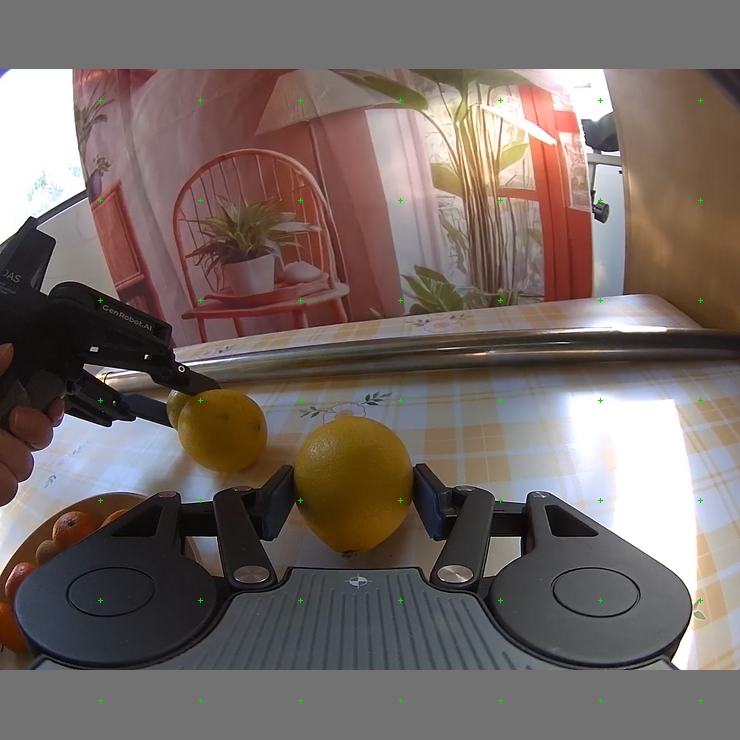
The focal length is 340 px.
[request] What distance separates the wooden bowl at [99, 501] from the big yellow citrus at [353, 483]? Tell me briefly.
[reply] Around 18.0 cm, point to point.
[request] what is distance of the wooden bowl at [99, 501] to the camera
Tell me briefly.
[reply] The wooden bowl at [99, 501] sits about 17.2 cm away.
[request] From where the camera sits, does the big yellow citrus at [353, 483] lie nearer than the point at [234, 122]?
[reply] yep
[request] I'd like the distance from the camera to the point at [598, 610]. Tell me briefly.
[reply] The camera is 3.9 cm from the point at [598, 610].
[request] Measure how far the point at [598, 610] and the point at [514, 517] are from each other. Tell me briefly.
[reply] Just about 4.6 cm.
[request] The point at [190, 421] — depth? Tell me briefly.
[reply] It's roughly 19.9 cm from the lens.
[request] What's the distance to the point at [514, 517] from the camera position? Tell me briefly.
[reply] Estimated at 8.4 cm.
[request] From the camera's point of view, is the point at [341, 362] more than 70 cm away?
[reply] nope
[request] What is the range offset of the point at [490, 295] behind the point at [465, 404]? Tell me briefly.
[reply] By about 37.7 cm.
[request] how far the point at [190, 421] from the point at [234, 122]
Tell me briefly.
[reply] My estimate is 66.8 cm.
